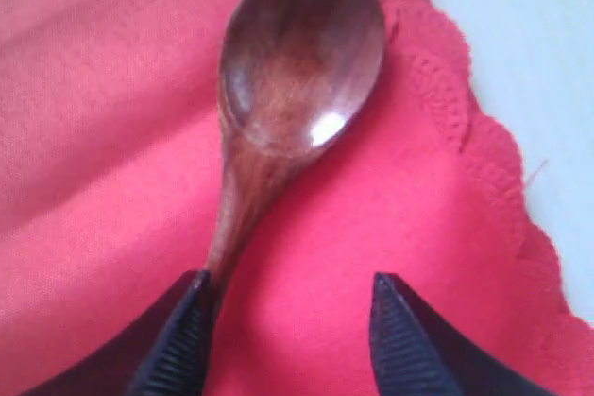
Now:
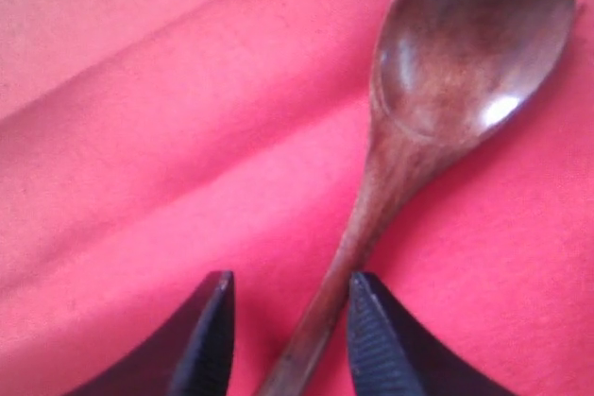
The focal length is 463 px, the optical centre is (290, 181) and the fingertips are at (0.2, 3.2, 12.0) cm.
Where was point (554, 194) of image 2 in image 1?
[391, 193]
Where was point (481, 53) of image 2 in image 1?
[317, 70]
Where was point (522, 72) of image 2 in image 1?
[353, 85]
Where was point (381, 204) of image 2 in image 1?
[241, 216]
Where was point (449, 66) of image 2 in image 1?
[290, 83]
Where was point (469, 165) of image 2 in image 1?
[317, 173]
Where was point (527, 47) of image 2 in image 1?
[354, 63]
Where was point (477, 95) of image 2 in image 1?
[317, 109]
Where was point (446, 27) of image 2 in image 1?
[283, 48]
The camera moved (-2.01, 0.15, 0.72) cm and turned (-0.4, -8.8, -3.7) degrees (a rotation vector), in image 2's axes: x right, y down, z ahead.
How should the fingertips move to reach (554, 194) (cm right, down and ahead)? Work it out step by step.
Same point in image 1: (391, 193)
Lens distortion: small
Without the rotation = (391, 193) rotated by (0.4, 8.8, 3.7) degrees = (468, 199)
Parallax in x = 468 - 554 = -86 px
Pixels from centre = 468 - 290 = 178 px
Depth = (focal length · move right - pixels from centre · move ahead) / parallax = (463 · (-2.01) - 178 · 0.72) / (-86) = (-930.63 - 128.16) / (-86) = -1058.79 / (-86) = 12.3 cm
Right of the camera = (x - centre x) · depth / focal length = (554 - 290) · 12.3 / 463 = 7.0 cm
Down from the camera = (y - centre y) · depth / focal length = (194 - 181) · 12.3 / 463 = 0.3 cm
From the fingertips = (right, down, depth) - fingertips = (7.0, 0.3, 12.3) - (0.2, 3.2, 12.0) = (6.8, -2.9, 0.3) cm
Between the fingers? no
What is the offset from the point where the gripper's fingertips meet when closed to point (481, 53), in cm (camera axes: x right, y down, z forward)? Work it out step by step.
Same point in image 1: (317, 70)
Lens distortion: small
Without the rotation = (317, 70) rotated by (0.4, 8.8, 3.7) degrees = (397, 68)
Parallax in x = 397 - 481 = -84 px
Pixels from centre = 397 - 290 = 107 px
Depth = (focal length · move right - pixels from centre · move ahead) / parallax = (463 · (-2.01) - 107 · 0.72) / (-84) = (-930.63 - 77.04) / (-84) = -1007.67 / (-84) = 12.0 cm
Right of the camera = (x - centre x) · depth / focal length = (481 - 290) · 12.0 / 463 = 5.0 cm
Down from the camera = (y - centre y) · depth / focal length = (53 - 181) · 12.0 / 463 = -3.3 cm
From the fingertips = (right, down, depth) - fingertips = (5.0, -3.3, 12.0) - (0.2, 3.2, 12.0) = (4.8, -6.5, 0.0) cm
Between the fingers? no
